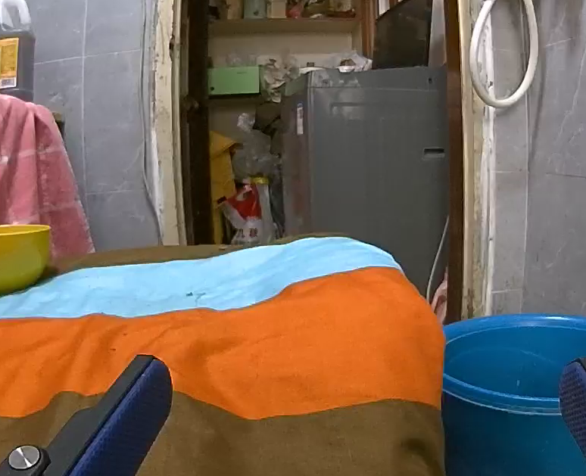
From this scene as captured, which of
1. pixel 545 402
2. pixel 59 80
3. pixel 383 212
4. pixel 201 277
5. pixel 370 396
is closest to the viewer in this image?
pixel 370 396

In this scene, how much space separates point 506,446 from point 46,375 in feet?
1.193

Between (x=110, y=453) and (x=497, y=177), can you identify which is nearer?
(x=110, y=453)

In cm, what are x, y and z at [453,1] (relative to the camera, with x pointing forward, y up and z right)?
(100.8, 59.7, 38.6)

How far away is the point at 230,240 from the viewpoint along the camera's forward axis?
1.924 metres

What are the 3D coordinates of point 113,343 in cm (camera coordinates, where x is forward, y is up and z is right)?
(30.5, -7.3, -12.7)

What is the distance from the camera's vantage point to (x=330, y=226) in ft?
4.581

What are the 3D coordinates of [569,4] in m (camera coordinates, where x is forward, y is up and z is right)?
(0.751, 0.491, 0.559)

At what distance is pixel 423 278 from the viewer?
1.451 m

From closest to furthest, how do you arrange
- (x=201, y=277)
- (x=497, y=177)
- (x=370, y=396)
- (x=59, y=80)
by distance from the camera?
(x=370, y=396) < (x=201, y=277) < (x=59, y=80) < (x=497, y=177)

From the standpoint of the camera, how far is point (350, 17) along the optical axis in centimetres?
216.0

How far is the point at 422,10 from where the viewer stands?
136.5 cm

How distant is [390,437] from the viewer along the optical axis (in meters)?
0.242

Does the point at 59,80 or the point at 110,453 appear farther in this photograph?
the point at 59,80

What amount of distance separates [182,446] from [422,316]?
0.642 feet

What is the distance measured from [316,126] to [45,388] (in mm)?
1174

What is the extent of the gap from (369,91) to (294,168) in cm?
37.3

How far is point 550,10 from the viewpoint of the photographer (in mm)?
822

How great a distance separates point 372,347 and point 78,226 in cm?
72.8

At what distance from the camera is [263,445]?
235mm

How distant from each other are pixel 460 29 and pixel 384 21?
771 mm

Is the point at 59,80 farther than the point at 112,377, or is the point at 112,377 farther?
the point at 59,80

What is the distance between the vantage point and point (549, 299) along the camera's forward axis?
0.951 m
